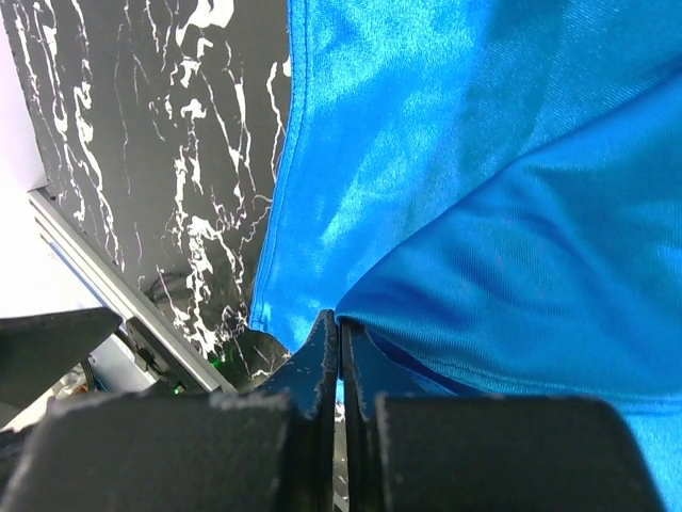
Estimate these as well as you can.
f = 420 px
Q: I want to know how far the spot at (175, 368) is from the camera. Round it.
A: around 42 cm
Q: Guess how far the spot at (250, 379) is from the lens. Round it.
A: around 8 cm
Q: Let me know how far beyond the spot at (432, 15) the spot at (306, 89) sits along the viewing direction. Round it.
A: around 4 cm
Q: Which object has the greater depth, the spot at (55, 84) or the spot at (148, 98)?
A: the spot at (55, 84)
